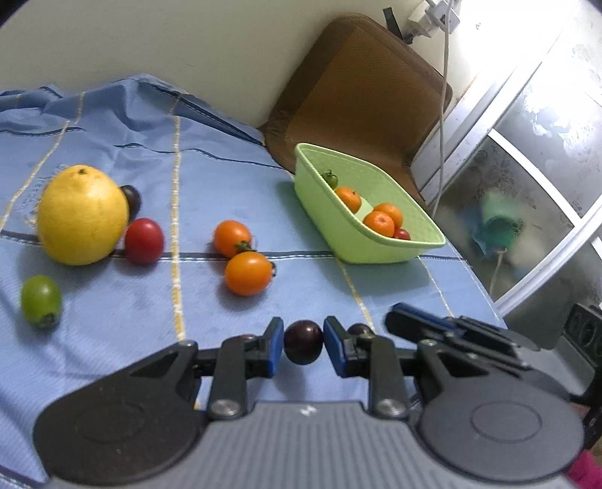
> camera to the dark plum at 303,346 distance pls
[inches] Answer in JSON.
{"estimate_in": 5}
> please estimate depth for the green basket at 391,252
[inches] Answer in JSON.
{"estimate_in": 11}
> Verify: pixel 126,102 has smaller depth from the camera than pixel 103,151. Answer in JSON.
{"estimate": false}
